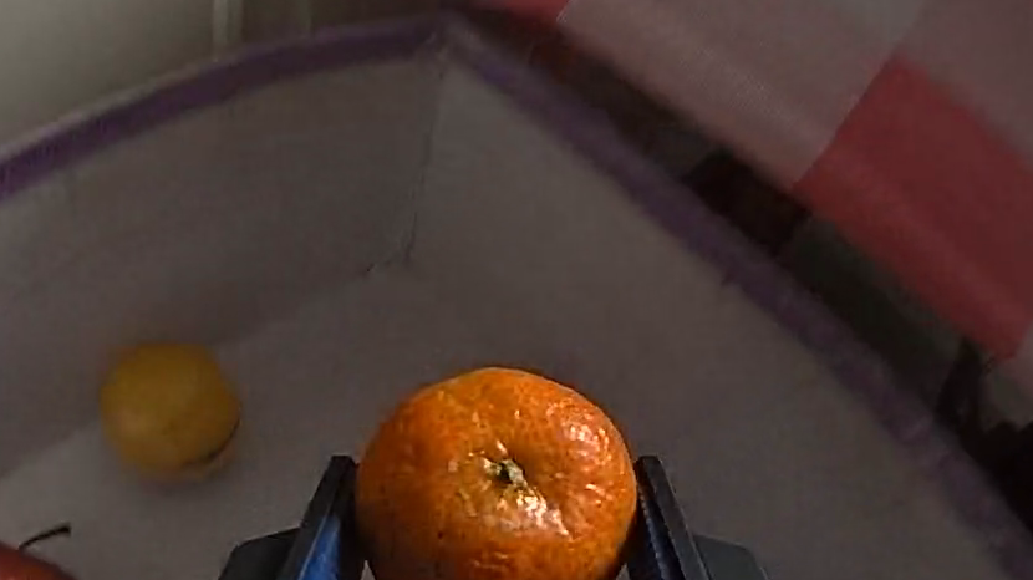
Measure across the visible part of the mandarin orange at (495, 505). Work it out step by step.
Real span ≈ 4.0 cm
Opposite edges: (369, 548), (633, 460)
Apparent span = √((633 − 369)² + (548 − 460)²) = 278 px
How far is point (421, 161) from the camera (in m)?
0.268
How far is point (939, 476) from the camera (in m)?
0.180
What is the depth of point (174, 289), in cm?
23.3
